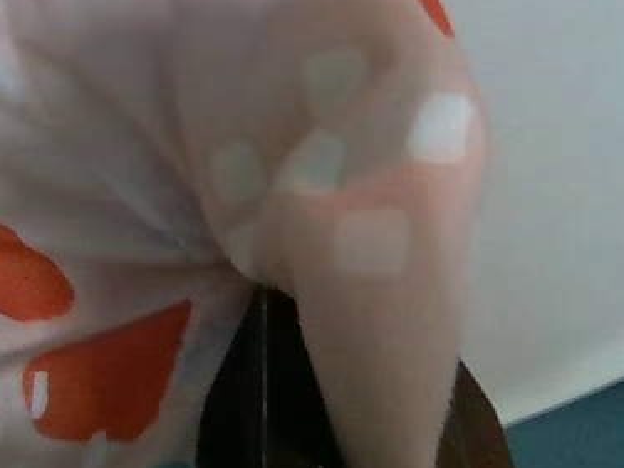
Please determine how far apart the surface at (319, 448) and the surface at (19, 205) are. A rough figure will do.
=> 78 mm
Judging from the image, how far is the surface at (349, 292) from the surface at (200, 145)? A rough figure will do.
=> 39 mm
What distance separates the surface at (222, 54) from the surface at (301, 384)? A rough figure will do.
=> 43 mm
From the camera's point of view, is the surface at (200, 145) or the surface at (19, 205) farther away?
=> the surface at (19, 205)
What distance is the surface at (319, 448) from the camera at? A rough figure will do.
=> 67 mm
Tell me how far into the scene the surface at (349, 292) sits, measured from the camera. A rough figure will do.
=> 66 mm
